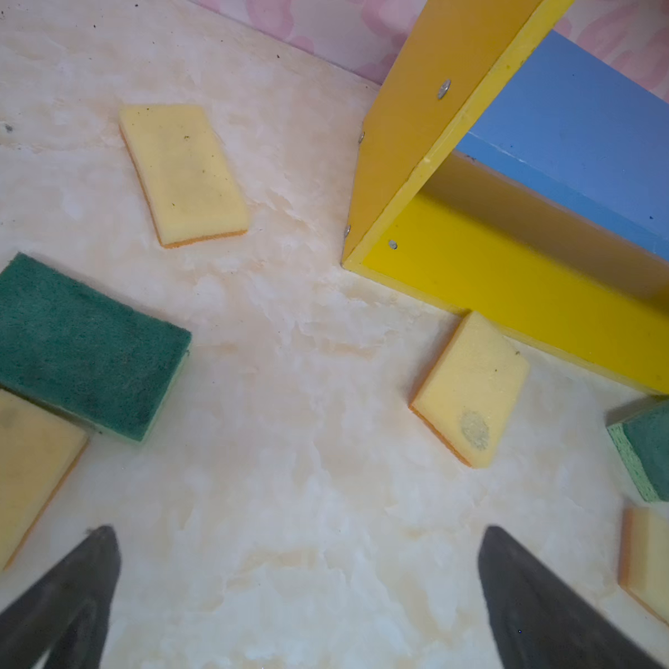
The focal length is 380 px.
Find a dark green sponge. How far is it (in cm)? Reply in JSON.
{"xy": [47, 338], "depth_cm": 21.5}
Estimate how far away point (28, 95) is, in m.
0.296
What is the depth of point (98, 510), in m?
0.210
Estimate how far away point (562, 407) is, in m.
0.363
